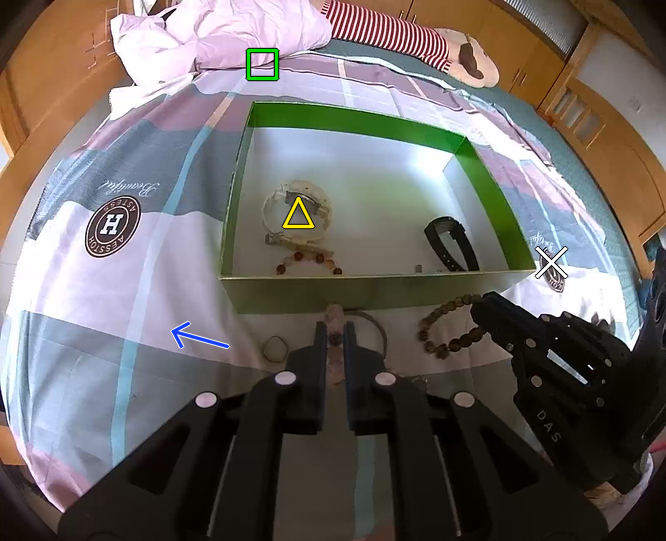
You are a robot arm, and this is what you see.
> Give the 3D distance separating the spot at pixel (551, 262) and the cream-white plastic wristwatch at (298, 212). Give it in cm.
Around 40.6 cm.
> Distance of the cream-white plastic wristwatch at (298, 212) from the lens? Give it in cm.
Close to 25.2 cm.
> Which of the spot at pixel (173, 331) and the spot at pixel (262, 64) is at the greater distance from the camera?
The spot at pixel (262, 64).
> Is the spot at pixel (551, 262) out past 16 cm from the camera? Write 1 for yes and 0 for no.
1
